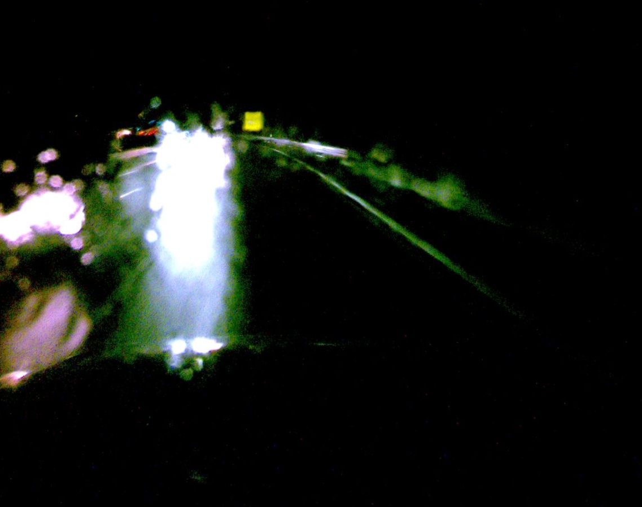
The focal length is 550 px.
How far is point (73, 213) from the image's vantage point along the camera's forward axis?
6.94m

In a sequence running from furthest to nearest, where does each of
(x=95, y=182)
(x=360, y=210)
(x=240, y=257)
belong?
(x=360, y=210), (x=95, y=182), (x=240, y=257)

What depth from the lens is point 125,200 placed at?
30.7ft

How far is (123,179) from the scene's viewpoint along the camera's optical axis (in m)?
8.98

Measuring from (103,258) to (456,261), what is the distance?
4352 millimetres

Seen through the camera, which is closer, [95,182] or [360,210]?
[95,182]

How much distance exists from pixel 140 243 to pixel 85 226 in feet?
2.62

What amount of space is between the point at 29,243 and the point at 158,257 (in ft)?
5.37

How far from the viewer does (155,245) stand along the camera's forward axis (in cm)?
729

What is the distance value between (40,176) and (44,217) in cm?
66

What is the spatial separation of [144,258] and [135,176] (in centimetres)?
365

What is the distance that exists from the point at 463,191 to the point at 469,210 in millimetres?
417

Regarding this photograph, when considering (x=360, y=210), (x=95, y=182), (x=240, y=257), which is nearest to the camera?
(x=240, y=257)

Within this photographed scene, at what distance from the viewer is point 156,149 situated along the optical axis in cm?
7425

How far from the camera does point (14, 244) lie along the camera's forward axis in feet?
22.0

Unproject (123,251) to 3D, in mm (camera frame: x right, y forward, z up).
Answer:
(-2542, 7046, -5)

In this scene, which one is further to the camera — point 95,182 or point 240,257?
point 95,182

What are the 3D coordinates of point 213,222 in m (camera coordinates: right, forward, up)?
(-1.86, 9.48, 0.49)

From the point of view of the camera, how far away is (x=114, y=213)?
863 cm

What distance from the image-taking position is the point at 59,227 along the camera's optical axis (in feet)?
22.4

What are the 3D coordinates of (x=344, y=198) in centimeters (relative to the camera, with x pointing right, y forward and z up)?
(53, 1245, 120)

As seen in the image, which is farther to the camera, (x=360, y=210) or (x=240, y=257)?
(x=360, y=210)

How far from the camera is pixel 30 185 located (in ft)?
22.7
